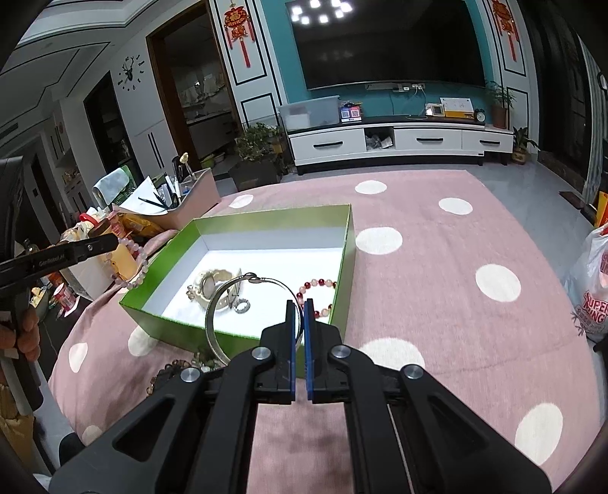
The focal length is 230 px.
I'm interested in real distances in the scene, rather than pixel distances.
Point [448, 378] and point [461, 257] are 17.6 centimeters apart.
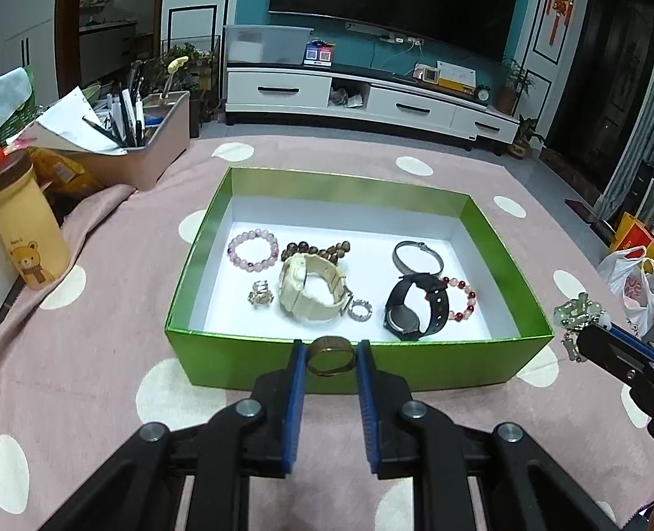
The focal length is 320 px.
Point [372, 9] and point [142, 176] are 193.5 centimeters apart.
